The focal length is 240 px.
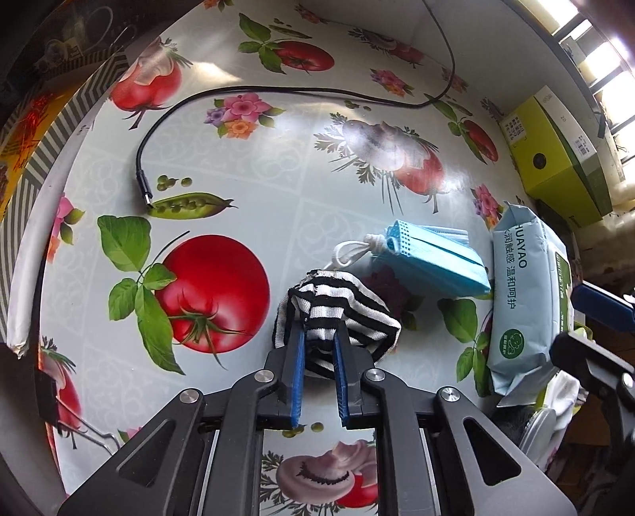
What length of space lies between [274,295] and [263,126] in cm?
12.2

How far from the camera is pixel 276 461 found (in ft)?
0.373

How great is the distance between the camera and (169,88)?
13.2cm

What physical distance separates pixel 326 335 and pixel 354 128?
163 millimetres

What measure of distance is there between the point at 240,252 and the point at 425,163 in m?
0.173

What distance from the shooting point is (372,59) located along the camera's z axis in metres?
0.217

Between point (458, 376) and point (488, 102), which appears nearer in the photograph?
point (458, 376)

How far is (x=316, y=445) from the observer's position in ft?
0.399

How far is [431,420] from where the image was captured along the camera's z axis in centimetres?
6.3

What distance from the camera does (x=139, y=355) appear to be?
0.108 m

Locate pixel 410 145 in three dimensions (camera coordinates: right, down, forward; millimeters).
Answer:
(86, -109, 189)

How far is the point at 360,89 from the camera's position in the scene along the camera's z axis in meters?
0.193

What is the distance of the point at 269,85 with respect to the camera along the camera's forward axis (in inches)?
6.57

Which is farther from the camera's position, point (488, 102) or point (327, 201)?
point (488, 102)

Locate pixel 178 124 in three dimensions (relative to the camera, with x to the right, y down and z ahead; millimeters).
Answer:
(-103, -107, 139)

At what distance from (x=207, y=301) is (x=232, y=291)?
0.052ft

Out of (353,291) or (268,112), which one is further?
(268,112)

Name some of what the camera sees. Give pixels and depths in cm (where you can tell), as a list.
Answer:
- black-and-white striped sock (349, 313): 11.9 cm
- black USB cable (277, 89)
- patterned tablecloth (237, 167): 14.5 cm
